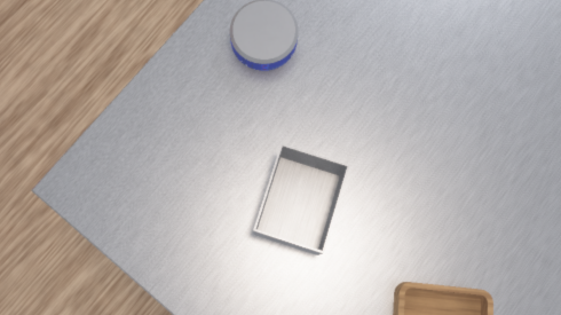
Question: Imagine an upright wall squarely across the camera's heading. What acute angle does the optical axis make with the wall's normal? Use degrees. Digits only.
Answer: 79

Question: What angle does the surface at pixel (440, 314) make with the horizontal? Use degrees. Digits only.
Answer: 0

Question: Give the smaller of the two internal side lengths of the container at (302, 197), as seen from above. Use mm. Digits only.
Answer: 75

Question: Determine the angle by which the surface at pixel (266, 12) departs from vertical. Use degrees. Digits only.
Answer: 90

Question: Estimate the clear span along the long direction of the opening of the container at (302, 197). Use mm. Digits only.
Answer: 97

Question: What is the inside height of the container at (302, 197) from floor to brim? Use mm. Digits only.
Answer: 70

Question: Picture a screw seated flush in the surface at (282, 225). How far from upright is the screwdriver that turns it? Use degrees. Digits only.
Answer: 0

